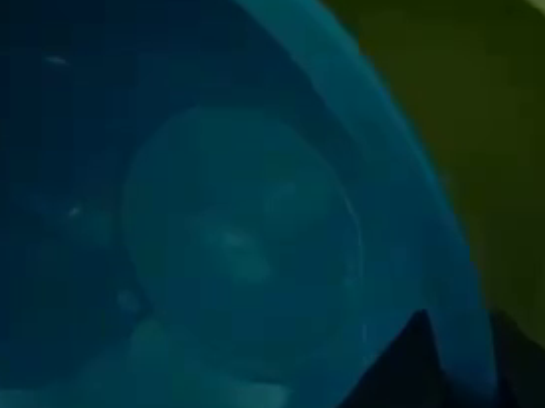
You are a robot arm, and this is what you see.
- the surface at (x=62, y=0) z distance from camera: 12.5 cm
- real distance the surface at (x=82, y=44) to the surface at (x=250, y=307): 6.1 cm
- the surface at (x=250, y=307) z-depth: 13.9 cm
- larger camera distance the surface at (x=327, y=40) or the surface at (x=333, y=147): The surface at (x=333, y=147)
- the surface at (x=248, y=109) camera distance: 12.8 cm
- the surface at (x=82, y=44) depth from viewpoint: 13.2 cm
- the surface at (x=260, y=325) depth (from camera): 13.9 cm
